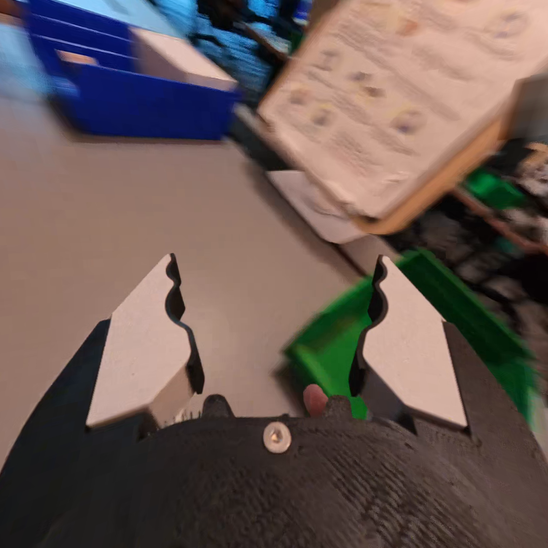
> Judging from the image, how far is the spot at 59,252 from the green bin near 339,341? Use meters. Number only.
0.354
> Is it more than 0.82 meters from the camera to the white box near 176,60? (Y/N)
N
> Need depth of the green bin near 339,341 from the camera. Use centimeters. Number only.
33.9
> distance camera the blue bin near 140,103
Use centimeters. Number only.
38.5
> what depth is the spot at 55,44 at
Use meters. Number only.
0.412
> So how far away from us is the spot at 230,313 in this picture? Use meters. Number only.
0.298
